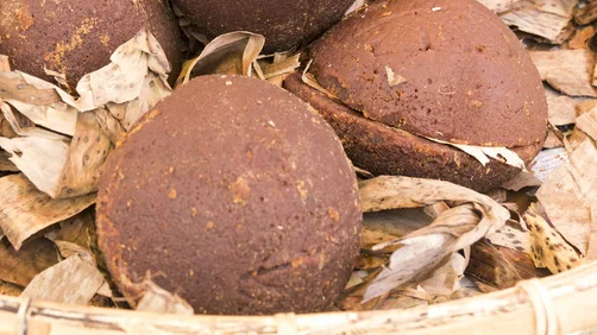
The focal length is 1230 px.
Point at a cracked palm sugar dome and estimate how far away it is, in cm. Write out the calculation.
Position in the image: (232, 201)
Opposite edges: (104, 170), (358, 232)
Size in the image = √((358 − 104)² + (232 − 170)²) = 261 px
Real size ≈ 9.3 cm
Distance from the camera = focal length × real size ÷ size in the image = 1230 × 9.3 ÷ 261 = 43.8 cm
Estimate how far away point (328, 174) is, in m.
0.446
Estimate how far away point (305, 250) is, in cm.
43.4
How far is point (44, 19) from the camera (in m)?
0.502
